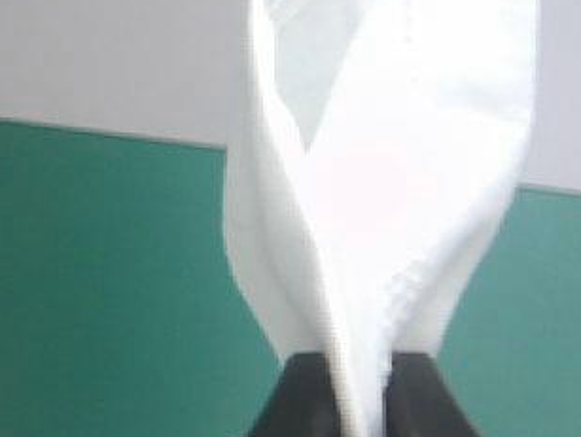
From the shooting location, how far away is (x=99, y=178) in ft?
2.034

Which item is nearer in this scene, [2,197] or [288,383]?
[288,383]

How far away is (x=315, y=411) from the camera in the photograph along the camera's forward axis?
0.102m

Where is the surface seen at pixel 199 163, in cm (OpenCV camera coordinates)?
(-6.0, -3.7, 62.4)

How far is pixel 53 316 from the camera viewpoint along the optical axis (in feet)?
1.840

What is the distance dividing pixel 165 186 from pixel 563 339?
26.7 centimetres

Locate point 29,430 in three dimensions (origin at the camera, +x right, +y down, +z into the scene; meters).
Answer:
(-0.139, 0.113, 0.520)

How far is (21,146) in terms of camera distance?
63.9 centimetres

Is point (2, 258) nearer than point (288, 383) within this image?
No

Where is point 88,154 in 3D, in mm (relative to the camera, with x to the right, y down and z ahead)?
(-135, -43, 633)

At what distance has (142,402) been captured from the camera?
52.6 centimetres

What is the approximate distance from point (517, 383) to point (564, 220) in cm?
11.9

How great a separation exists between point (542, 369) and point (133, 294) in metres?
0.242

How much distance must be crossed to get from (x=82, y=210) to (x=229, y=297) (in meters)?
0.118

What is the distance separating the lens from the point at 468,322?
54.3 cm

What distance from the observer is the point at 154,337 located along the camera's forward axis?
1.802 feet

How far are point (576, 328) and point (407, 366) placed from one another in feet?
1.486

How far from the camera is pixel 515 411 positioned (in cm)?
51.1

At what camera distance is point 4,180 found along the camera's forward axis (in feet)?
2.041

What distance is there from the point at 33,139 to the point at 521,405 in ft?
1.190
